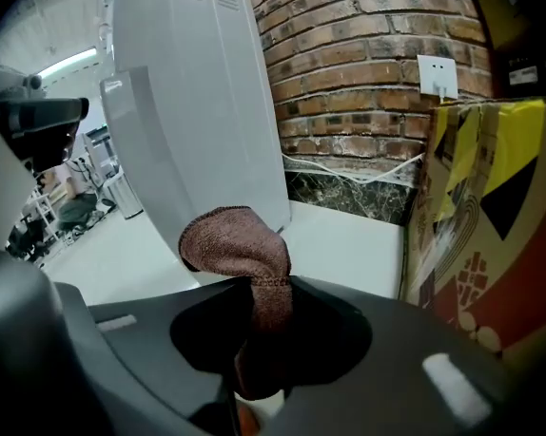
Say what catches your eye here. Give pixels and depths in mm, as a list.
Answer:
- brown cloth (238, 248): 96 mm

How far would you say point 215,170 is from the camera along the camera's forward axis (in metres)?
0.21

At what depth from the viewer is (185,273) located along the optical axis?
351 mm

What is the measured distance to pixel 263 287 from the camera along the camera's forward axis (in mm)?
94

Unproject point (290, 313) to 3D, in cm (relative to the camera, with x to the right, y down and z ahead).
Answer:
(1.3, 7.0, 9.5)

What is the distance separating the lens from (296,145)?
0.43 metres

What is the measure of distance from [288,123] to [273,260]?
1.463 ft

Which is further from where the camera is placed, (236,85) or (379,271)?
(379,271)

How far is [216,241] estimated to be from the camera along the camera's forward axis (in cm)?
9.3

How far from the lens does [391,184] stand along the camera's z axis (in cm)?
29.4

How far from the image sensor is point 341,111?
0.938 ft

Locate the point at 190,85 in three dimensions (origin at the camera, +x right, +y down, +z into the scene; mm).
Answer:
(-113, -178, 132)

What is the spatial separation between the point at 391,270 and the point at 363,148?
0.30 meters

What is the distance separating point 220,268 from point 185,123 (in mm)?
189

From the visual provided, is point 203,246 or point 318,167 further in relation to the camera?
point 318,167

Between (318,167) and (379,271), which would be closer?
(379,271)

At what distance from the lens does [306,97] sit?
0.31m

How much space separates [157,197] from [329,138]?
41.4 cm
